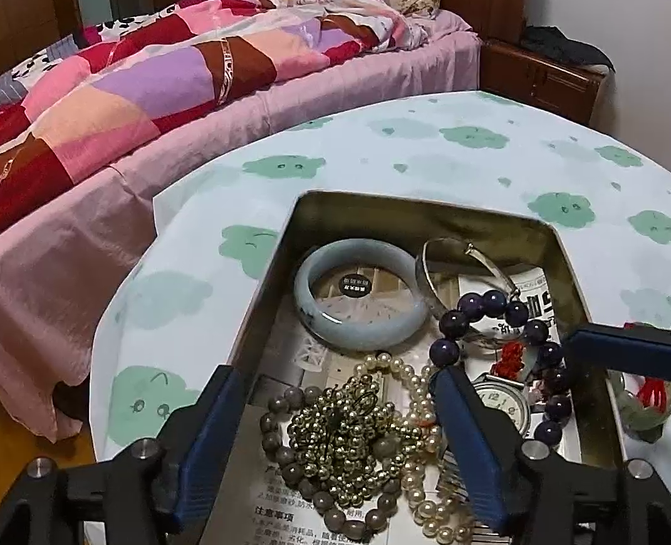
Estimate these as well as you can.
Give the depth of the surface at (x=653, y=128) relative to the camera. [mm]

1246

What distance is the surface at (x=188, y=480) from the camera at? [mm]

69

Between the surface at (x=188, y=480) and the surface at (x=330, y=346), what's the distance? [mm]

122

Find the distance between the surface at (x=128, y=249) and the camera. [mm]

664

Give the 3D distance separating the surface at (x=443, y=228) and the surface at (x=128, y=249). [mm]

644

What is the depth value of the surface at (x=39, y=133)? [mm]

562

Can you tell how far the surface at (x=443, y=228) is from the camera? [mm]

213

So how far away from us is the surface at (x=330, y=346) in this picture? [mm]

188

